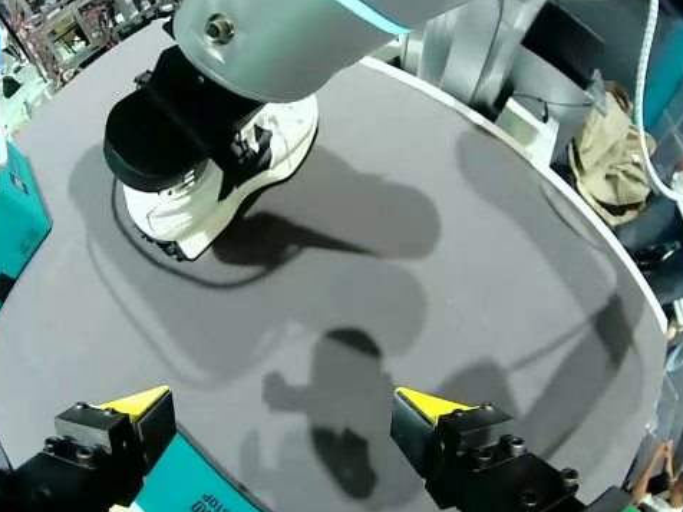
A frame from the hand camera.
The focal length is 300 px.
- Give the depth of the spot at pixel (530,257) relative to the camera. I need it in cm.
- Approx. 35.8 cm
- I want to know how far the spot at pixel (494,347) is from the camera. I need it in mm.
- Approx. 309 mm
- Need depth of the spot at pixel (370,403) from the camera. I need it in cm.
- Approx. 28.1 cm
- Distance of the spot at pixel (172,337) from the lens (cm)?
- Approx. 29.2 cm
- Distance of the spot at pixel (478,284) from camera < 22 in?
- Yes
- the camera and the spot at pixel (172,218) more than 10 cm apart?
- Yes
